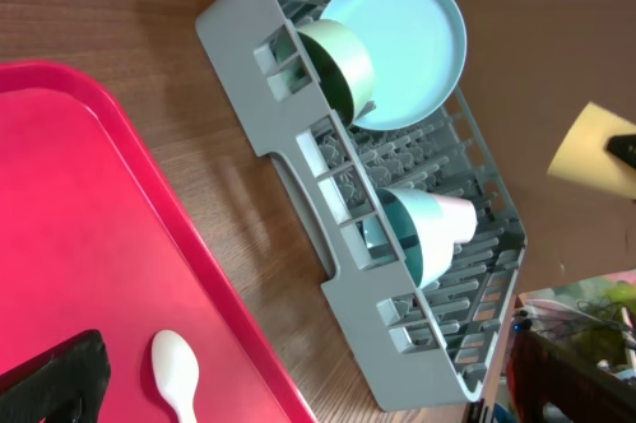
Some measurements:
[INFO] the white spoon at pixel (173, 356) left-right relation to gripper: Left.
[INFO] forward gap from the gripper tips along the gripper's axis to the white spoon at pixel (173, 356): 0.143 m.
